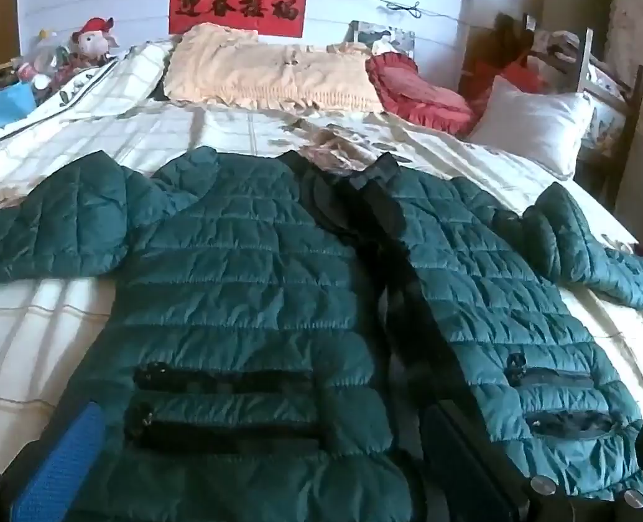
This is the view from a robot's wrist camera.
distance from camera to pixel (203, 4) in meters?
Approximately 1.122 meters
What's the distance between pixel (302, 327) and pixel (68, 0) in meters?
Approximately 1.552 meters
Need depth of pixel (355, 63) from the camera. Give it in meters.
Approximately 1.197 meters
Could you estimate how far pixel (468, 100) is from the camera in meters?
Approximately 1.312 meters
Between pixel (302, 327) and pixel (329, 157), which is nearer the lens?
Pixel (302, 327)
How much distance lies between pixel (468, 100) and pixel (355, 63), point to point in meters?
Approximately 0.462 meters
